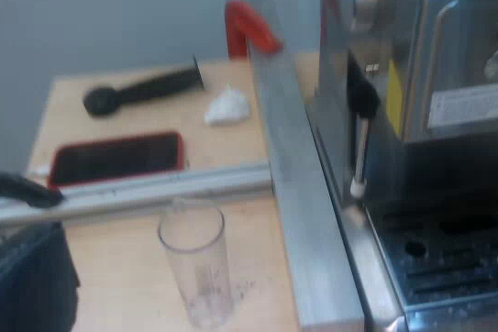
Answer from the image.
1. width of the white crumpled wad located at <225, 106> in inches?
2.0 inches
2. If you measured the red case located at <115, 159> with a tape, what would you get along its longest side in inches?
5.8 inches
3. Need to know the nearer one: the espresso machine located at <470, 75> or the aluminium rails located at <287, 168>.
The espresso machine
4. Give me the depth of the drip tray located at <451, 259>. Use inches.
18.3 inches
